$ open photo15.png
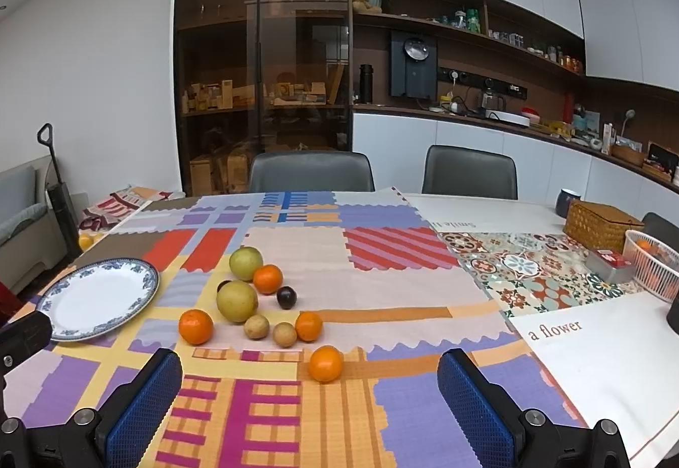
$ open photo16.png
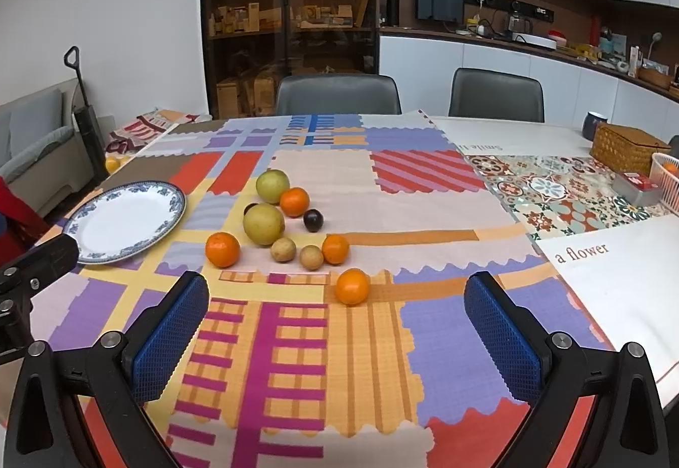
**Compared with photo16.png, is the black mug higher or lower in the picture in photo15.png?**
Lower.

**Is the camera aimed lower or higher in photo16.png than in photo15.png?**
Lower.

